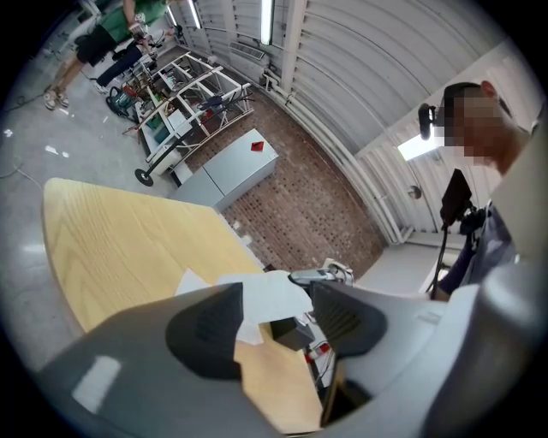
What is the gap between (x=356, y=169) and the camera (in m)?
1.89

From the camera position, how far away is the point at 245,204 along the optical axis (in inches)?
81.42

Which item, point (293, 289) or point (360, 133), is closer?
point (293, 289)

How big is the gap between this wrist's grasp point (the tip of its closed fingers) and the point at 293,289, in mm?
139

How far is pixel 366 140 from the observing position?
167.1cm

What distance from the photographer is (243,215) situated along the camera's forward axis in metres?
2.06

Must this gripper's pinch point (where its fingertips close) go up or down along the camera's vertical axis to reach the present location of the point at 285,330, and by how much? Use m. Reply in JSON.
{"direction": "down", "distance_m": 0.255}

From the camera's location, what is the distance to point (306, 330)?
0.991 ft

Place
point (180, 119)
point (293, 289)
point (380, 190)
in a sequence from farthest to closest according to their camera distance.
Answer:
point (380, 190)
point (180, 119)
point (293, 289)

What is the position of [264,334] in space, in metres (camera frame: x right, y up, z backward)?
(-0.034, -0.286, -0.253)

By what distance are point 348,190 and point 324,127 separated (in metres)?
1.19

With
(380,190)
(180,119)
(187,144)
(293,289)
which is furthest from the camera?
(380,190)

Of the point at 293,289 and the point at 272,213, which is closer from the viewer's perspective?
the point at 293,289

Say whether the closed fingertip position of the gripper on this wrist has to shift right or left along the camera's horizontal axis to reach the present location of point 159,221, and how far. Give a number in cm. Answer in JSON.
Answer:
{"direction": "left", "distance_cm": 25.2}

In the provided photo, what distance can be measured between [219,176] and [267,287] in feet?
5.15

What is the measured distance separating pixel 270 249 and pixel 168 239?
6.348ft

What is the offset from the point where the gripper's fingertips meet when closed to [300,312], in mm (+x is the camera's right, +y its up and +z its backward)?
(32, -114, -89)

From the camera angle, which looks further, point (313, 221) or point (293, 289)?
point (313, 221)

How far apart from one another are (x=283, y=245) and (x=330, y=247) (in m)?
0.83

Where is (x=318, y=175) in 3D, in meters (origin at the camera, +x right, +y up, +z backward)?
(0.714, 0.771, -2.173)

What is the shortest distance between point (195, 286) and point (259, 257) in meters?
1.95

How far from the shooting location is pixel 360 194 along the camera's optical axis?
2.19m

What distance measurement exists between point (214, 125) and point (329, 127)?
2213mm

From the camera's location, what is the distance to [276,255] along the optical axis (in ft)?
6.86

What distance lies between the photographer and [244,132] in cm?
209.6

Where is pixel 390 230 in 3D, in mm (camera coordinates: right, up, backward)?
(2065, -212, -1935)

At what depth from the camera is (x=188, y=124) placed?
158.3 cm
